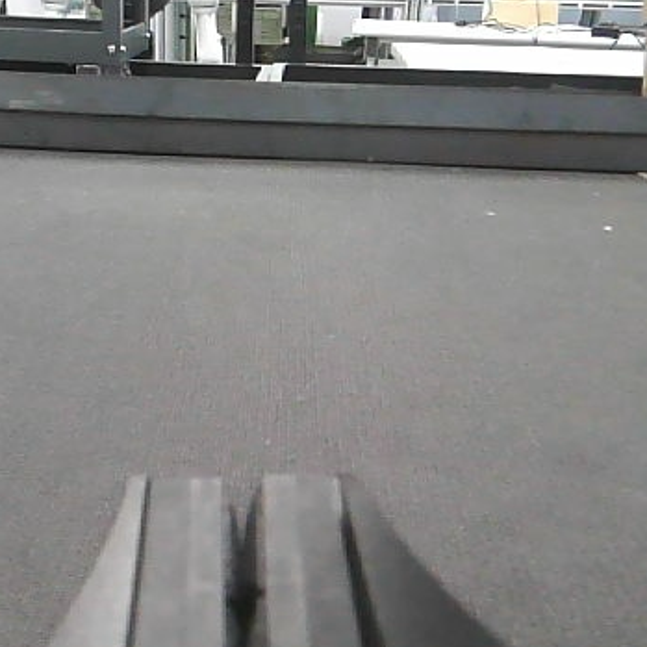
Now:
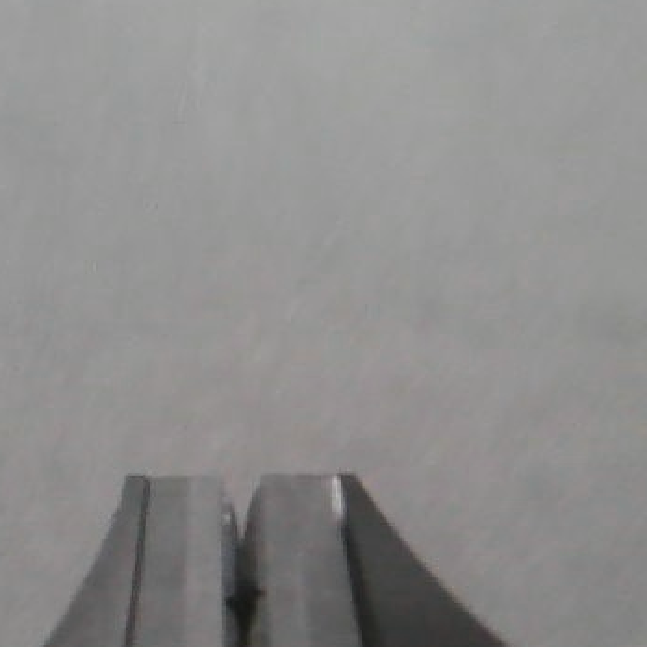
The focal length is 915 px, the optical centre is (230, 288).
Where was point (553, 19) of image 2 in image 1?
[500, 249]
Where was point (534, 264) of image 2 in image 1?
[497, 413]
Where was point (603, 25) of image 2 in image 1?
[546, 253]
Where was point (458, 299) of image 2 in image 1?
[425, 438]
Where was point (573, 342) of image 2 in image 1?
[539, 471]
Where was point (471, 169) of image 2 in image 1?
[433, 346]
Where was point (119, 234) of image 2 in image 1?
[100, 386]
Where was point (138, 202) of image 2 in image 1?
[119, 364]
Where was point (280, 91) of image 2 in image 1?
[255, 291]
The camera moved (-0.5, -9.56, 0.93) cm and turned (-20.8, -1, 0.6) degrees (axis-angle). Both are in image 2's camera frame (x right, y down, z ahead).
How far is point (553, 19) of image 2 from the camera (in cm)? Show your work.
Same point in image 1: (500, 249)
Lens distortion: small
Corrected for the turn = (500, 249) rotated by (20.8, 1, -0.6) degrees = (540, -110)
Parallax in y = -110 − 19 = -129 px
Pixels from centre = -110 − 288 = -398 px
Depth = (focal length × move down − pixels from centre × move ahead) / parallax = (915 × (-9.56) − (-398) × 0.93) / (-129) = (-8747.4 − (-370.14)) / (-129) = -8377.26 / (-129) = 64.9 cm
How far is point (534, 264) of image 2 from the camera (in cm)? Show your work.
Same point in image 1: (497, 413)
Lens distortion: small
Corrected for the turn = (497, 413) rotated by (20.8, 1, -0.6) degrees = (519, 73)
Parallax in y = 73 − 264 = -191 px
Pixels from centre = 73 − 288 = -215 px
Depth = (focal length × move down − pixels from centre × move ahead) / parallax = (915 × (-9.56) − (-215) × 0.93) / (-191) = (-8747.4 − (-199.95)) / (-191) = -8547.45 / (-191) = 44.8 cm
